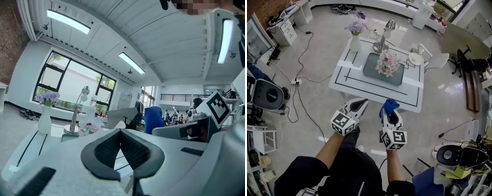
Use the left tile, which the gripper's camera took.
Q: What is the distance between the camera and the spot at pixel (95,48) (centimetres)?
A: 204 cm
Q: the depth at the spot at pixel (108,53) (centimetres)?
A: 224 cm
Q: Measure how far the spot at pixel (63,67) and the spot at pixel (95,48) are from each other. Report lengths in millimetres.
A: 1595 mm
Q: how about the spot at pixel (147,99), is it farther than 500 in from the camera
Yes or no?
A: no
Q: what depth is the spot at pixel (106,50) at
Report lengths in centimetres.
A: 211 cm
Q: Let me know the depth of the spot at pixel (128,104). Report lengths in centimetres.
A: 376 cm
